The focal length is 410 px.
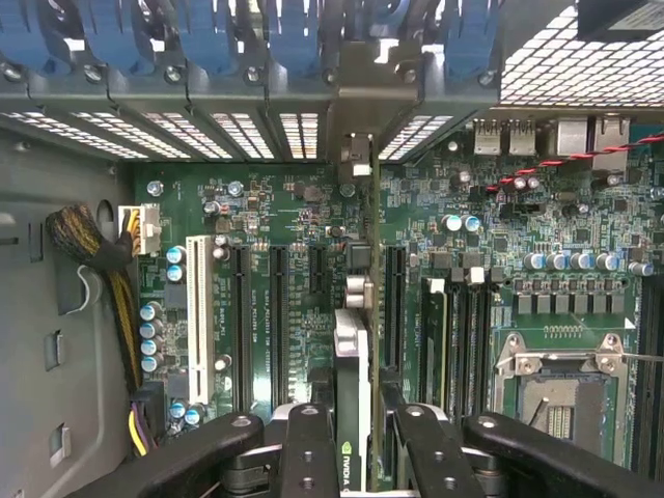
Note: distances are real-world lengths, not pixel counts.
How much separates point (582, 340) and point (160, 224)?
238mm

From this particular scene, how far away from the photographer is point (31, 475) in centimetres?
14.6

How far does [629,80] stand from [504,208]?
80 millimetres

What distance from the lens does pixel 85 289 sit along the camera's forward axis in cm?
16.9

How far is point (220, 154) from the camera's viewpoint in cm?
18.7

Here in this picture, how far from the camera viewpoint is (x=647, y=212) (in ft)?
0.730

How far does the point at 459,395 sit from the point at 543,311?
6.4 cm

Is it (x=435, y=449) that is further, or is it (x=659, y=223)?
(x=659, y=223)

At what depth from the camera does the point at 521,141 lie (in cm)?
20.1

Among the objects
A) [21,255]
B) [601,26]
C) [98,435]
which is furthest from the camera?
[98,435]

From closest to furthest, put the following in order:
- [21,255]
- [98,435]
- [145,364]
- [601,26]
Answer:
[601,26]
[21,255]
[98,435]
[145,364]

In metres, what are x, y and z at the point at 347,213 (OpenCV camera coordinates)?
(0.009, -0.022, 0.217)

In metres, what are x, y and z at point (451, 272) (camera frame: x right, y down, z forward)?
(0.060, 0.009, 0.203)

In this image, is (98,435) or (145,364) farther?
(145,364)

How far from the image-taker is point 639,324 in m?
0.227

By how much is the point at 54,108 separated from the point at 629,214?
0.871ft

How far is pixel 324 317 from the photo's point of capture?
0.721 ft

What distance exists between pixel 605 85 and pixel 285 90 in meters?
0.128

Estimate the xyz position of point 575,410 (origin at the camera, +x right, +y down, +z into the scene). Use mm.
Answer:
(137, 88, 226)

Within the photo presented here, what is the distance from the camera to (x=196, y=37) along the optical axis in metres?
0.091

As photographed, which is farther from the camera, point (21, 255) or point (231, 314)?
point (231, 314)

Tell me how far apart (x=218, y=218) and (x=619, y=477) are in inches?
7.42

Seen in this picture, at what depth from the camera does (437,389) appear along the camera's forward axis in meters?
0.219
